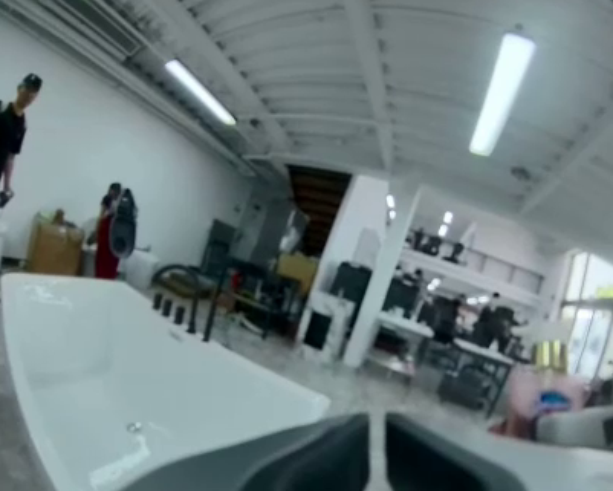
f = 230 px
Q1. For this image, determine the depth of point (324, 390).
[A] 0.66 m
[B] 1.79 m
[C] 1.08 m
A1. [B]

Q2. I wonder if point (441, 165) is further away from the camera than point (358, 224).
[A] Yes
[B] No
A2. [B]

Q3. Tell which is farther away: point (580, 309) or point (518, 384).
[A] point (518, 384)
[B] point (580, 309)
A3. [B]

